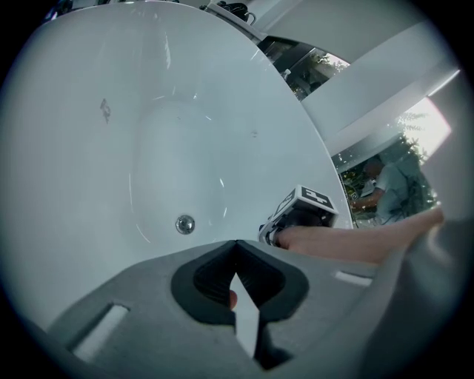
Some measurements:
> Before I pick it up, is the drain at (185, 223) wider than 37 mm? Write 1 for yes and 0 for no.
1
